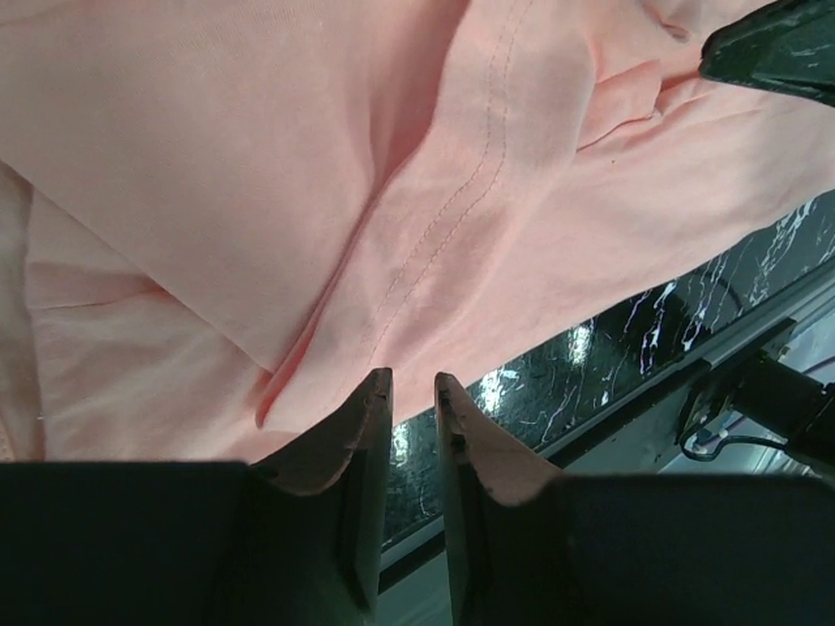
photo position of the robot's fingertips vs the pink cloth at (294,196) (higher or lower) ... Lower
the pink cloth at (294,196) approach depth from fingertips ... 3.4cm
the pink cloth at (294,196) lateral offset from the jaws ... Left 3.3cm
